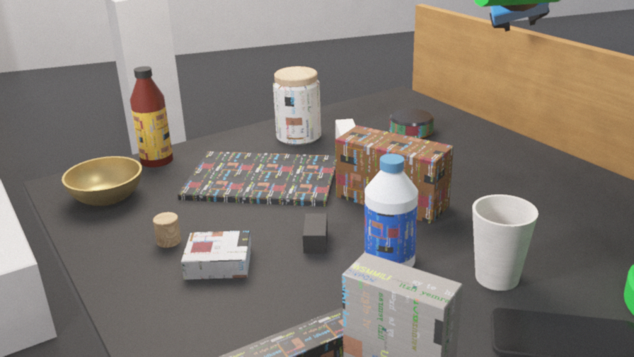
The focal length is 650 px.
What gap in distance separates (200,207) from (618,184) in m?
0.67

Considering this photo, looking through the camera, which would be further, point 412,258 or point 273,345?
point 412,258

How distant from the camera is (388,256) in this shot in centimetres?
83.8

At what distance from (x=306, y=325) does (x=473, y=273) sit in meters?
0.27

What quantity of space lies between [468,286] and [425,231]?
13.9 cm

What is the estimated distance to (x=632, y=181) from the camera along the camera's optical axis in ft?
3.47

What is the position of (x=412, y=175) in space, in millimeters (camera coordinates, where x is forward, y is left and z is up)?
(942, -140, 5)

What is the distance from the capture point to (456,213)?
3.227 ft

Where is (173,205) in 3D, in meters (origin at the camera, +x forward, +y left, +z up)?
(1.033, 0.230, -0.043)

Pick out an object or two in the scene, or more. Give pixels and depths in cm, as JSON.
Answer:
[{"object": "box", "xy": [418, 166], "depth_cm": 93.0}, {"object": "bowl", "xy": [102, 178], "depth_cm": 109.5}, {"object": "bottle", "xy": [150, 120], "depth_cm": 112.2}, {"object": "jar", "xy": [297, 105], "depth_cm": 118.7}]

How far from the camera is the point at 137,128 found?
44.66 inches

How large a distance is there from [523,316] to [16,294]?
4.272 ft

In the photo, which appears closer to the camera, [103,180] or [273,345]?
[273,345]

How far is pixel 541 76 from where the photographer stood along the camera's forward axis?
1.21m

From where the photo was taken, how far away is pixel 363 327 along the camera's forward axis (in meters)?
0.54

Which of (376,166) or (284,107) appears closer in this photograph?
(376,166)

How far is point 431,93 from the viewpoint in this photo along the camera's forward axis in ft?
4.91

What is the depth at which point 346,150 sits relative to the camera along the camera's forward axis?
3.253ft
